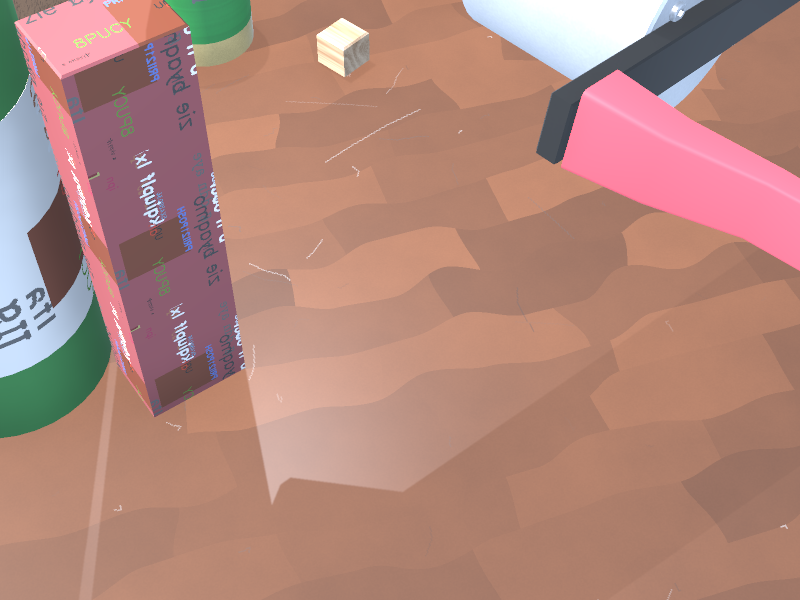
### What distance is there between the box at (x=139, y=187) and the block at (x=343, y=47) (cm)?
24.4 cm

### Of the box at (x=139, y=187) and the spot at pixel (x=728, y=179), which sits deeper in the scene?
the box at (x=139, y=187)

### How much farther into the scene does the spot at pixel (x=163, y=305) lie than the spot at pixel (x=709, y=30) (cm)?
17.7 cm

### Give the depth of the block at (x=343, y=47) relative to the camera. Measure in cm.
63.7 cm

